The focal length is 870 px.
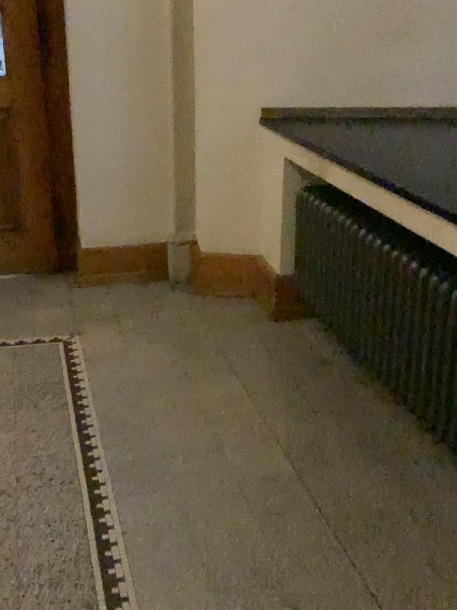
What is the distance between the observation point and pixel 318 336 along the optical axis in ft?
12.8

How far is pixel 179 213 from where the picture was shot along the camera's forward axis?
14.9ft

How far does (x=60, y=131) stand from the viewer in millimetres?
4680

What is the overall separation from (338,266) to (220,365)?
64cm

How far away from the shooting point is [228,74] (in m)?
4.18

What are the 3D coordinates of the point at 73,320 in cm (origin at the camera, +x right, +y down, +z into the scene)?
(-75, 7, 412)

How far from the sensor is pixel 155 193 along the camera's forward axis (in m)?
4.55

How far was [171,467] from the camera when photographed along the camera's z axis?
9.31ft

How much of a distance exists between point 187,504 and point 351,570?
549 mm

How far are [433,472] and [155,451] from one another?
36.0 inches

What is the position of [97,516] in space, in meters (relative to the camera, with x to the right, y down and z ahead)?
(-0.39, 0.64, 2.57)

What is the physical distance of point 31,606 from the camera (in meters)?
2.18

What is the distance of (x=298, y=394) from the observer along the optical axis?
3384mm

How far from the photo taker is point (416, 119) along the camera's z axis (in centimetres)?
407

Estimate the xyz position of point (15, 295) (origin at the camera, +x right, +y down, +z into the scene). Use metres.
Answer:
(-1.12, -0.05, 4.48)
